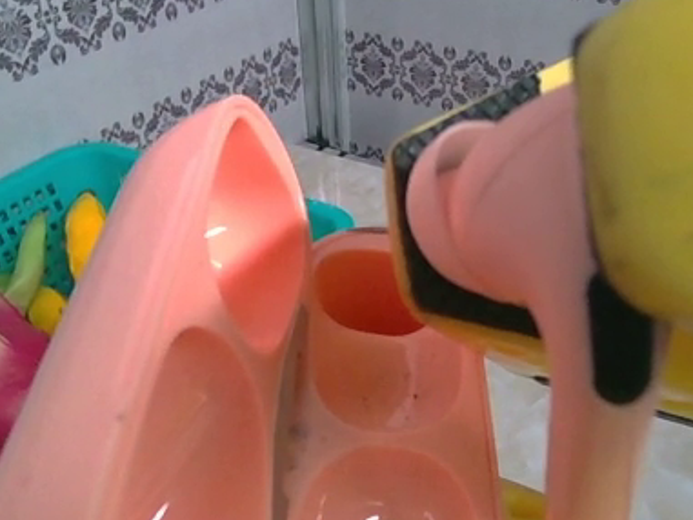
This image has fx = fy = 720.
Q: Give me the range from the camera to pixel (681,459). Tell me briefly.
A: The distance from the camera to pixel (681,459) is 42.4 centimetres.
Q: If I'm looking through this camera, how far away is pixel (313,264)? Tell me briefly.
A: Pixel (313,264) has a depth from the camera of 8.3 centimetres.
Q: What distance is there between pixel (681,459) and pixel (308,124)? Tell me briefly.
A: distance from pixel (681,459) to pixel (308,124) is roughly 55.0 centimetres
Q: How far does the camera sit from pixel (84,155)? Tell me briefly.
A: In camera coordinates, pixel (84,155) has a depth of 55.4 centimetres.
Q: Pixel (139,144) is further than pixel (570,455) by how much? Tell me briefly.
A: The extra depth of pixel (139,144) over pixel (570,455) is 58.3 centimetres.
